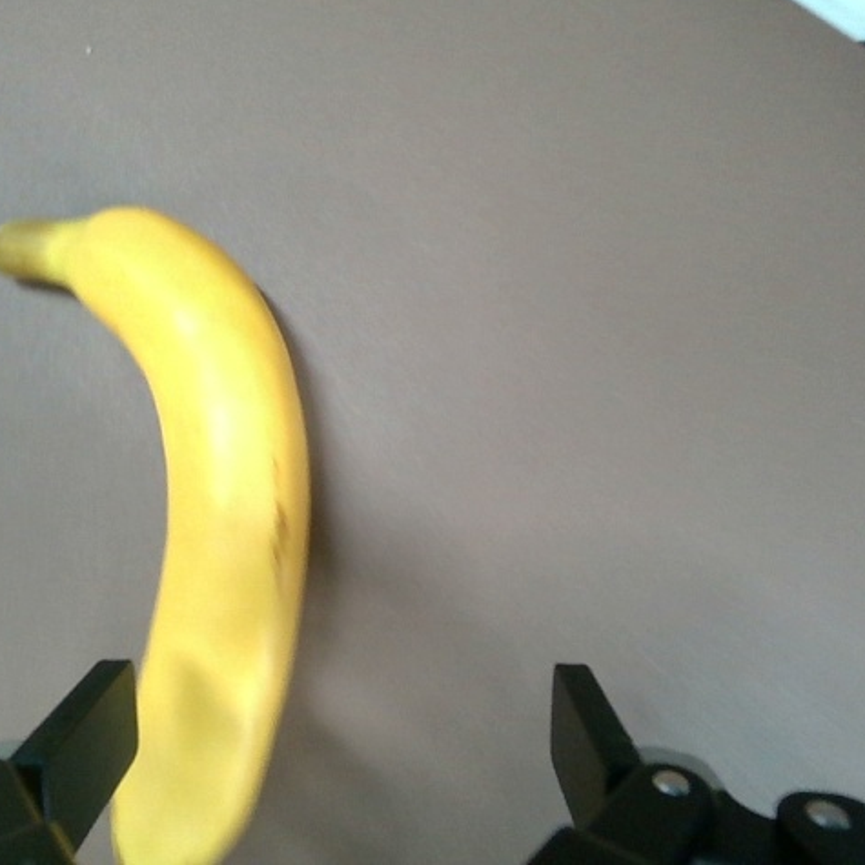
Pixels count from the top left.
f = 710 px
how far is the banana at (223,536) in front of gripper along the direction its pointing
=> Close to 0.009 m.
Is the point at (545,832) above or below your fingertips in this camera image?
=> In the camera image, the point at (545,832) is below the fingertips.
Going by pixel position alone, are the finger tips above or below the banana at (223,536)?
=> In the photo, the finger tips are below the banana at (223,536).
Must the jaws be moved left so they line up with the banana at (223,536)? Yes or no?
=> yes
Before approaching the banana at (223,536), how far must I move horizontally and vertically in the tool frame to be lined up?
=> Move the gripper 0.030 m left and 0.037 m up.
